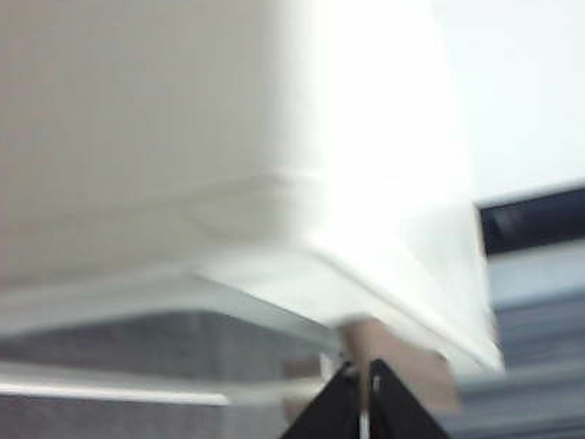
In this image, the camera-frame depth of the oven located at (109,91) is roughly 138 mm.
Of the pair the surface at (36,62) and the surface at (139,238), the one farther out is the surface at (36,62).
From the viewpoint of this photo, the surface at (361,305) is 168 mm away.
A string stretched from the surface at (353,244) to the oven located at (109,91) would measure 58 mm.
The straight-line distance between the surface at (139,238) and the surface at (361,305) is 66 mm.
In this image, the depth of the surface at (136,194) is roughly 128 mm.
